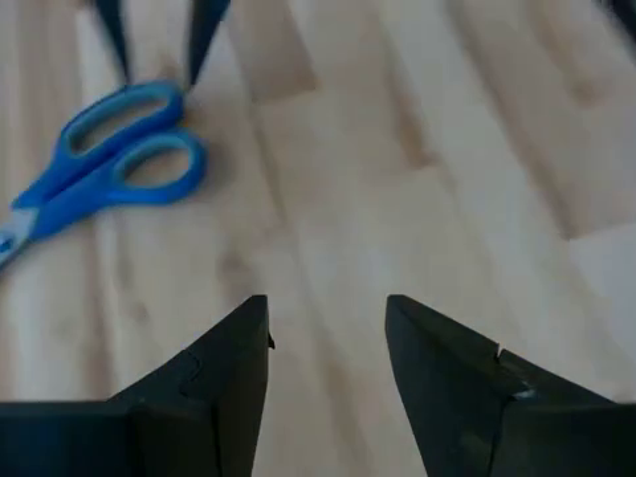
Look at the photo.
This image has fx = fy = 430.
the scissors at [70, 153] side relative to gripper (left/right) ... Left.
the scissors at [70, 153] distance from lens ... 22 centimeters.
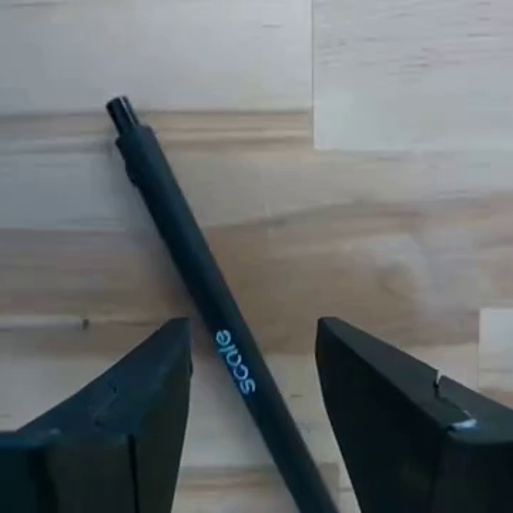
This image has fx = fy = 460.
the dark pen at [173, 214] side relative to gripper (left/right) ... Left.
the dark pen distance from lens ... 12 centimeters.
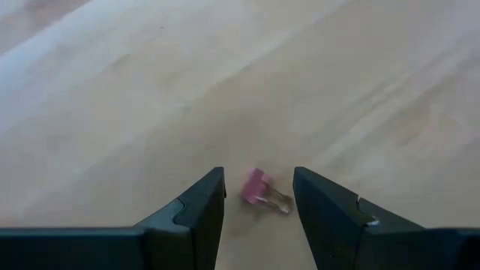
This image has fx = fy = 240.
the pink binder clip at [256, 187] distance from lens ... 12 centimeters.
